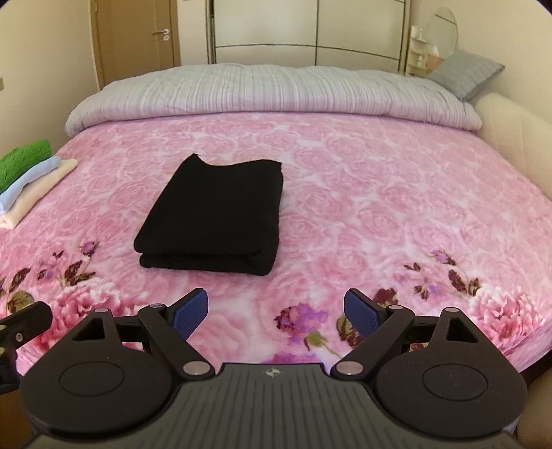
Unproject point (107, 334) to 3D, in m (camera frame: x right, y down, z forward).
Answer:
(-0.053, 0.031, 0.065)

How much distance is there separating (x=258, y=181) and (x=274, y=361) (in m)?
0.301

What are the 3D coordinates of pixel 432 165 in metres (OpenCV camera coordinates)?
(0.473, -0.211, 0.649)

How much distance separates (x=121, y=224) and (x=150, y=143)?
414 mm

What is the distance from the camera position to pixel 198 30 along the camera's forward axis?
157.3 centimetres

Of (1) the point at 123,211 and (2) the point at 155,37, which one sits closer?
(1) the point at 123,211

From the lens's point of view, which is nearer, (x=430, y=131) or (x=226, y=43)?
(x=430, y=131)

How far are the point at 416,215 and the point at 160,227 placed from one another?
46.7cm

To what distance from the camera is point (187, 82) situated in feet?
2.957

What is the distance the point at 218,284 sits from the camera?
1.100 ft

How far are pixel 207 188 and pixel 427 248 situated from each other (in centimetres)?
40.0

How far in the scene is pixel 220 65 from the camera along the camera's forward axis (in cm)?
106.8

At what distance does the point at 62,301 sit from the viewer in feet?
0.923

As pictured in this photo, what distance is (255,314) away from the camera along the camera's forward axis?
30.5cm

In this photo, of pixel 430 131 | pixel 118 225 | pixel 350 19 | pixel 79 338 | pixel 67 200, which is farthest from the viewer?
pixel 350 19

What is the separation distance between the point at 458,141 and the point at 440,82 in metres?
0.464

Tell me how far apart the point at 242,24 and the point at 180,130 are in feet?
5.153

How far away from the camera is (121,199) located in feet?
1.617

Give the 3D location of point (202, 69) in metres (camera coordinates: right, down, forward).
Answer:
(-0.342, -0.788, 1.011)

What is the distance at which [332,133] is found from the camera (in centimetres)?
76.7

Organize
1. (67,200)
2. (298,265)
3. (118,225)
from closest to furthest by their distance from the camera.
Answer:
(298,265) → (118,225) → (67,200)

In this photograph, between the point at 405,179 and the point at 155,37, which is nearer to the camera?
the point at 405,179

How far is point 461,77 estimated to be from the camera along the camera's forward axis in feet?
2.838
